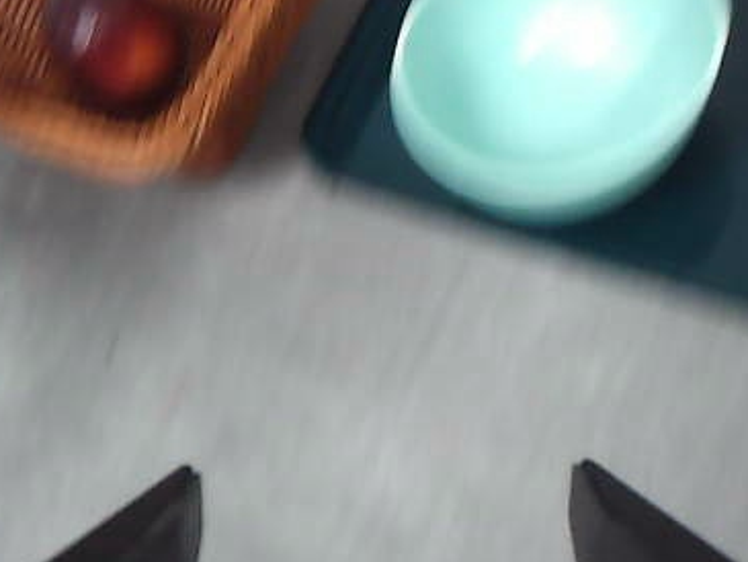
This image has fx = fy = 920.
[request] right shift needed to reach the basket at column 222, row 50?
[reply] no
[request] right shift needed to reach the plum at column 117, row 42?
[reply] no
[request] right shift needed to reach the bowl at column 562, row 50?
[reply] yes
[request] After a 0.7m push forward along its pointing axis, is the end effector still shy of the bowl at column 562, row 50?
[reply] no
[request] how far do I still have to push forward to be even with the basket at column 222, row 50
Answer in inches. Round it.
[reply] approx. 11in
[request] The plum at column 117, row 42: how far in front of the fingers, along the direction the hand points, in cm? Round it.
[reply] approx. 33cm
